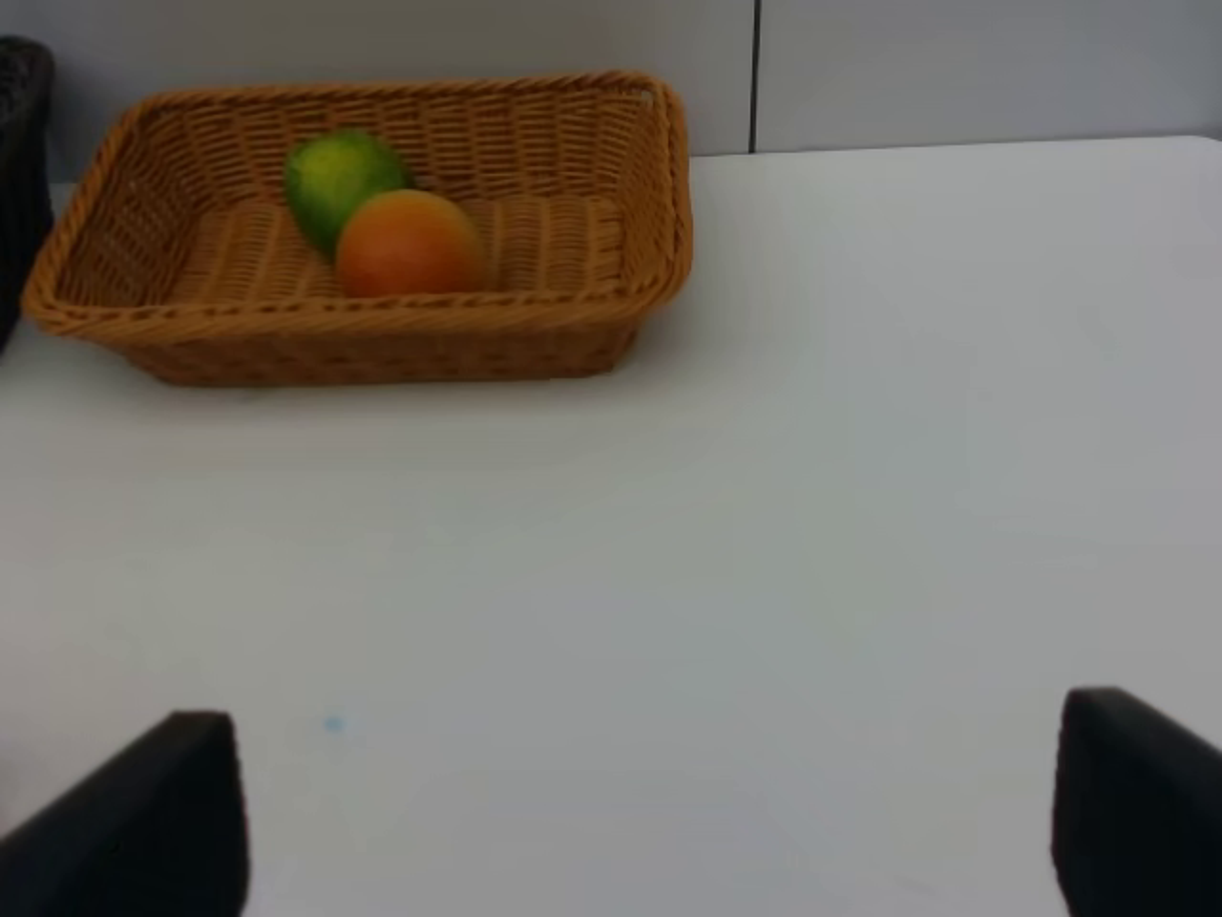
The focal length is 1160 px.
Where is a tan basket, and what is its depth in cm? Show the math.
Position in the image: (384, 352)
Endpoints: (46, 247), (692, 219)
Span in the image = √((692 − 46)² + (247 − 219)²) = 647 px
Physical span ≈ 29.4 cm
Depth = focal length × physical span ÷ span in the image = 1160 × 29.4 ÷ 647 = 52.7 cm
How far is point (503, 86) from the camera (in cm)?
62.4
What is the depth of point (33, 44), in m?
0.615
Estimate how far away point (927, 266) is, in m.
0.595
